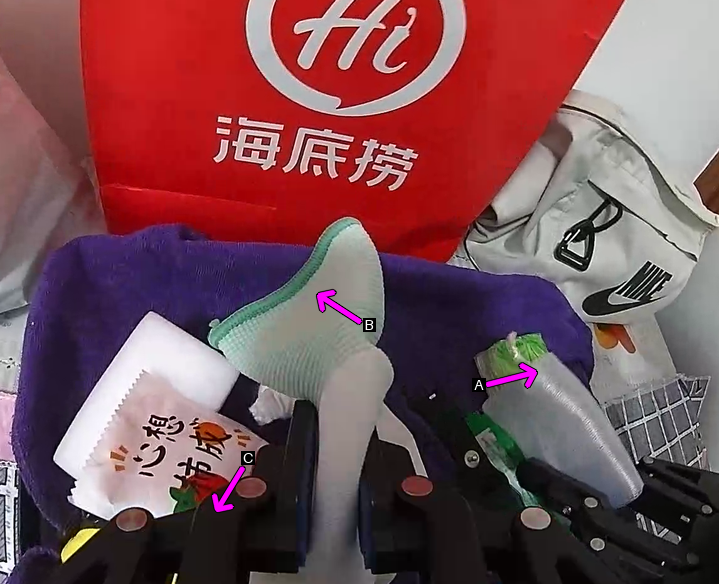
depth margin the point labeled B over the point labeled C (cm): 7
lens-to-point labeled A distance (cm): 17
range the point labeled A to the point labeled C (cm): 15
